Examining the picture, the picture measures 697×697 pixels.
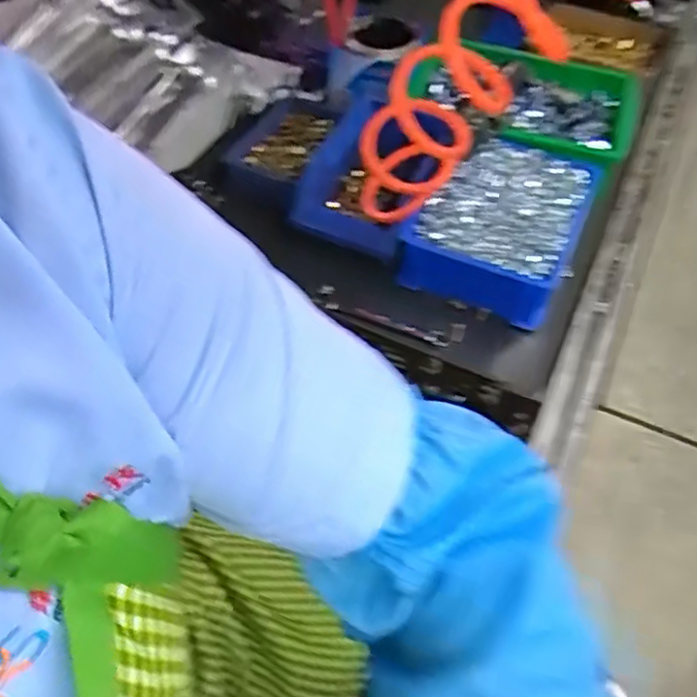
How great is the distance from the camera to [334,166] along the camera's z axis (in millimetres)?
738

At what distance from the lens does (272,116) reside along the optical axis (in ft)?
2.659

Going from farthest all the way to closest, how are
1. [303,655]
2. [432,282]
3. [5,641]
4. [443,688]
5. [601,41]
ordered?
1. [601,41]
2. [432,282]
3. [303,655]
4. [443,688]
5. [5,641]

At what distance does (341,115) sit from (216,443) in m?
0.603

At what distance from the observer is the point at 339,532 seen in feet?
0.866

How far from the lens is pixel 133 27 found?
0.861m

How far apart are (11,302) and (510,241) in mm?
501

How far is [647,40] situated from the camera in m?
0.976

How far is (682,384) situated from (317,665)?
413mm

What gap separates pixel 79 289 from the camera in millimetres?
200

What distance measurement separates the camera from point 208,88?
858 millimetres

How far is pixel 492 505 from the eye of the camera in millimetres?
283

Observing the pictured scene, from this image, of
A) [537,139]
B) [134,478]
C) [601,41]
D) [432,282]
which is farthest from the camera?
[601,41]

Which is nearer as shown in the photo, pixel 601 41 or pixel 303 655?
pixel 303 655

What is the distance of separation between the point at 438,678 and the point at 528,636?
38 millimetres

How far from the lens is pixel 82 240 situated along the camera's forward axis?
0.203 metres

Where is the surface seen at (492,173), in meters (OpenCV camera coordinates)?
(0.142, -0.172, 0.673)

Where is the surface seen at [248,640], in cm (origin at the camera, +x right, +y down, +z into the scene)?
(-8.4, 24.4, 57.3)

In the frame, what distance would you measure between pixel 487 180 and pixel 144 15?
52.9 centimetres

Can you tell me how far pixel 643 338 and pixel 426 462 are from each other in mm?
464

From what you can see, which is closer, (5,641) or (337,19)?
(5,641)

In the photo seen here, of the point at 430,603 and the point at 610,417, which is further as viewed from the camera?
the point at 610,417

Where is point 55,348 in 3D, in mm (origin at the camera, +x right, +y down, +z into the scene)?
(-83, 0, 195)
